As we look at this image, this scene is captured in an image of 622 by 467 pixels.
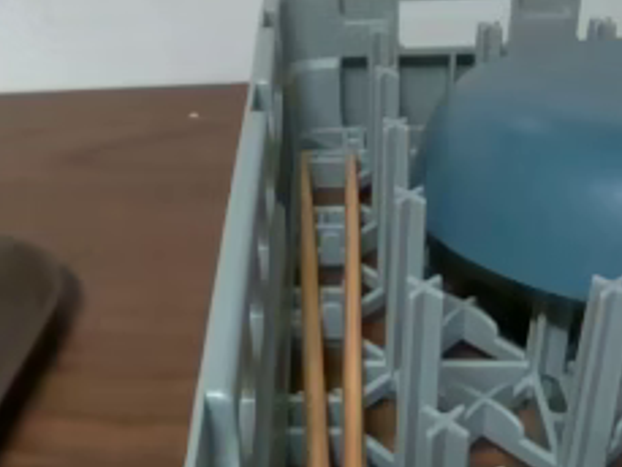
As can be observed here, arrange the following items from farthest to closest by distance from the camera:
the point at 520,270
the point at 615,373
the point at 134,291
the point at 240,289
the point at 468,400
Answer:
the point at 134,291 → the point at 468,400 → the point at 520,270 → the point at 615,373 → the point at 240,289

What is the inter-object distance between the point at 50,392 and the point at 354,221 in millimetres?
158

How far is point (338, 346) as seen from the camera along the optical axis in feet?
1.195

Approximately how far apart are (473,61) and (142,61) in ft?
0.773

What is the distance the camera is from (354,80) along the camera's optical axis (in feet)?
1.642

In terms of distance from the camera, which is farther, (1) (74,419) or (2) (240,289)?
(1) (74,419)

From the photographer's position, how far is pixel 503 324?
383 mm

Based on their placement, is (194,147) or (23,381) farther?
(194,147)

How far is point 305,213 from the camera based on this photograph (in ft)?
1.399

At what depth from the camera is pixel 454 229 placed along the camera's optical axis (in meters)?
0.319

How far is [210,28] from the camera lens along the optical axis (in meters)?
0.594

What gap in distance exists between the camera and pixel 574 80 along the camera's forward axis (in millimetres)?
348

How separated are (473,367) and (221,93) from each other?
32.5 centimetres

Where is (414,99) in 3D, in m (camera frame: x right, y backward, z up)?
(0.057, -0.508, 0.077)

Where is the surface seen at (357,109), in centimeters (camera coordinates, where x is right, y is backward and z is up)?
(2.5, -50.8, 7.1)

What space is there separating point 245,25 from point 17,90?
0.566 ft

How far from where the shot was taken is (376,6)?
47.9 centimetres

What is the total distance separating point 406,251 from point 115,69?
1.202ft

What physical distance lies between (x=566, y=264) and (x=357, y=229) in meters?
0.140

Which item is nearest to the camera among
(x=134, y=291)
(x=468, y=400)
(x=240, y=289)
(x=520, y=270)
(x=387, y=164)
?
(x=240, y=289)

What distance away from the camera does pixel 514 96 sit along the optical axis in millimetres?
333

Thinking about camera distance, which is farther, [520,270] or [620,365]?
[520,270]

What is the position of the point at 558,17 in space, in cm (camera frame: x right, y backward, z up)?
(13.0, -47.9, 11.5)
